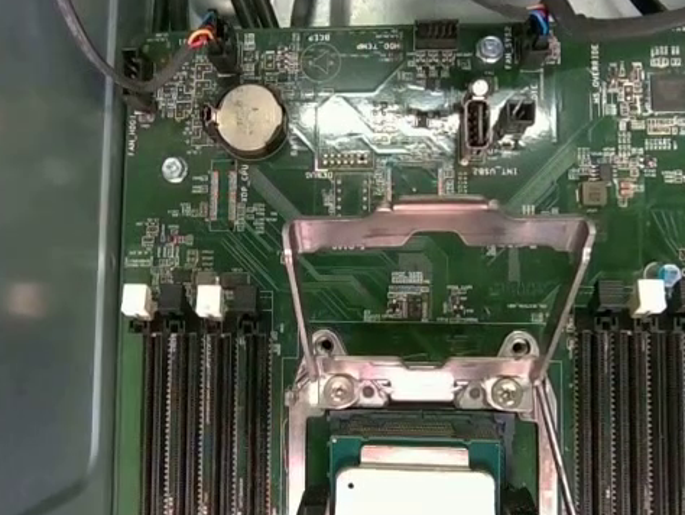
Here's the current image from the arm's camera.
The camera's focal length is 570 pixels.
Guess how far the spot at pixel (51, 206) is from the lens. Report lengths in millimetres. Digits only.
144
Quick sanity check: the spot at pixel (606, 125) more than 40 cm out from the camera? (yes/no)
no
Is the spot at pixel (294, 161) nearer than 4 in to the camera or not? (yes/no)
no
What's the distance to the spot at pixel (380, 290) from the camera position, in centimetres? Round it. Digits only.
17
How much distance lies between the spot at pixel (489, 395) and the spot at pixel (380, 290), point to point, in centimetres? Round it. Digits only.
4
